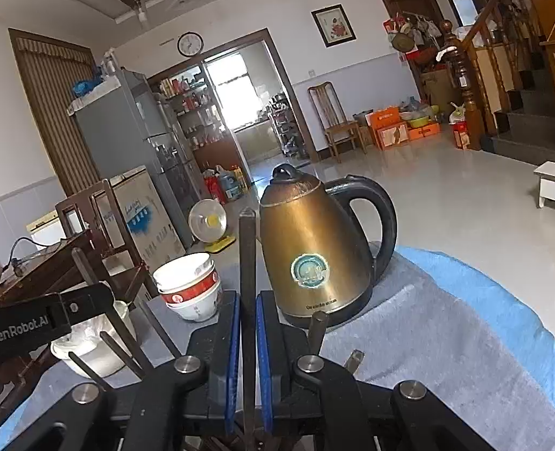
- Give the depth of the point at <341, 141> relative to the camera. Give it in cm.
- ~437 cm.
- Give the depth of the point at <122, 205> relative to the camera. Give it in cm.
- ~196 cm.
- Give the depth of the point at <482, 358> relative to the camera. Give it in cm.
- ~29 cm.
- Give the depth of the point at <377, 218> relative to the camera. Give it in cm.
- ~221 cm.
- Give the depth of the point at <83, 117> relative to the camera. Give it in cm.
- ~259 cm.
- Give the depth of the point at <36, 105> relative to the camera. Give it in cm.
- ~208 cm.
